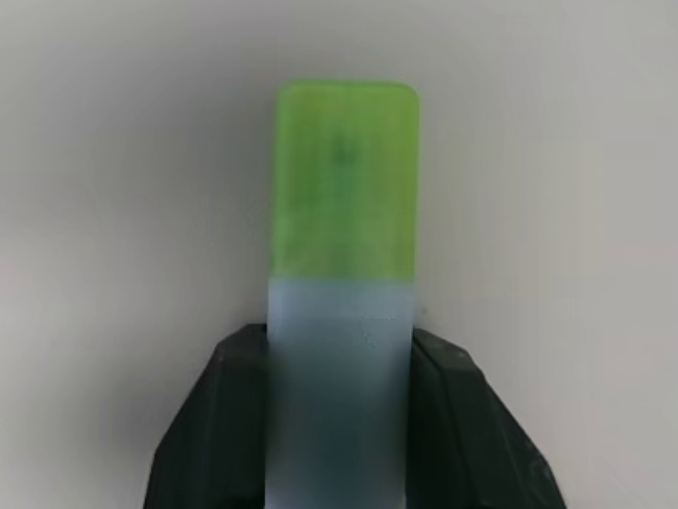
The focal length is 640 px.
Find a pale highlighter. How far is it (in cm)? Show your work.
Position in the image: (340, 340)
Endpoints: (268, 337), (411, 343)
Span in pixels = √((411 - 268)² + (343 - 337)²) = 143 px
Physical span ≈ 2.4 cm
Distance = focal length · physical span / span in pixels = 640 · 2.4 / 143 = 10.7 cm
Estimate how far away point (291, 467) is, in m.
0.11
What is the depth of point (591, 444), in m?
0.12
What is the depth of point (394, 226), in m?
0.10
